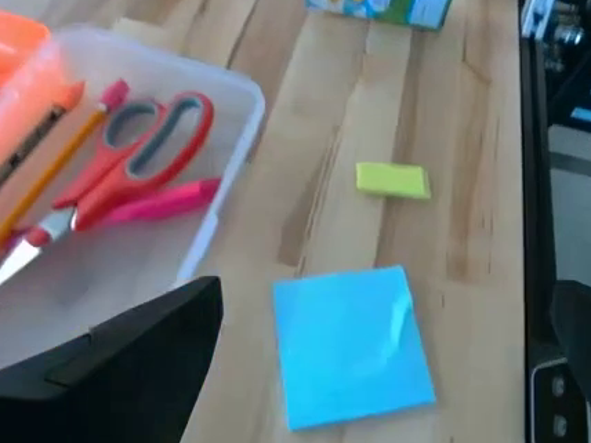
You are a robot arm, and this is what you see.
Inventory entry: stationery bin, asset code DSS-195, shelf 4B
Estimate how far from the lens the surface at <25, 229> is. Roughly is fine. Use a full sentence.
The range from the camera to the surface at <25, 229> is 26 cm.
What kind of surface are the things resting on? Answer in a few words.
A light wooden tabletop
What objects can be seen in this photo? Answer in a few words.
Scissors, pencil, pink pen, plastic bin, sticky notes
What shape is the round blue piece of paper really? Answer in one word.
Square
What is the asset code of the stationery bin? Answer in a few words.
DSS-195
